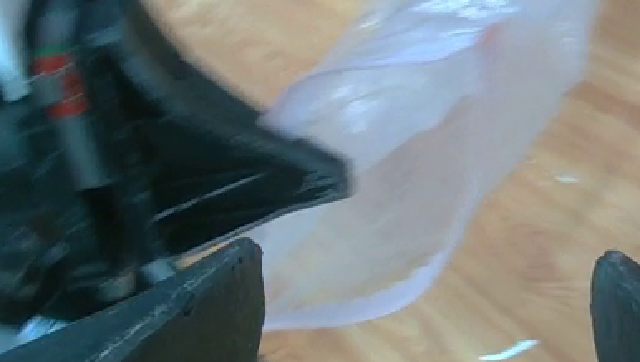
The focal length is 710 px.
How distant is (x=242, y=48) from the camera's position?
0.637m

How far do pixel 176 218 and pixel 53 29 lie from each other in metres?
0.085

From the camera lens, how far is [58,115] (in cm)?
22.3

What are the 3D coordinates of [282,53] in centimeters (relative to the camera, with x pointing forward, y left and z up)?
(60.3, 2.8, 10.5)

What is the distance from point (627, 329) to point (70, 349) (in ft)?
0.264

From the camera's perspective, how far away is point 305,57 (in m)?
0.585

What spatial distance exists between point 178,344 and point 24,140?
138mm

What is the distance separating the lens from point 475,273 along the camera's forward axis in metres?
0.420

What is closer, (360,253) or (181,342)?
(181,342)

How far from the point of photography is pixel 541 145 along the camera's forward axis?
1.395 ft

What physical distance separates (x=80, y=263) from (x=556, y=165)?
273mm

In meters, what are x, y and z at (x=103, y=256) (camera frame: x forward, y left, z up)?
(0.258, 0.071, -0.025)

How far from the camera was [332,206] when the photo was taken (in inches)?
12.21

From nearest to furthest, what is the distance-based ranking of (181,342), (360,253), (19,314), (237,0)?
(181,342), (360,253), (19,314), (237,0)

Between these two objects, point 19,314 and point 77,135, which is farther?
point 19,314

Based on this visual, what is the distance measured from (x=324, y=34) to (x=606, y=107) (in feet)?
0.831

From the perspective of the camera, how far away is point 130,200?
0.257m

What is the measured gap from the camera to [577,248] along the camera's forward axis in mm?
386

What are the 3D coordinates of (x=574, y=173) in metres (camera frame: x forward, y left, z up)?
(0.405, -0.151, 0.004)

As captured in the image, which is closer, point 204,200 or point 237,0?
point 204,200

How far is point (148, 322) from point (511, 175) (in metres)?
0.355

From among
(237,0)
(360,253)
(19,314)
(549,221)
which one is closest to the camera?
(360,253)

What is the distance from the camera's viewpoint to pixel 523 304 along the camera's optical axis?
39.3cm
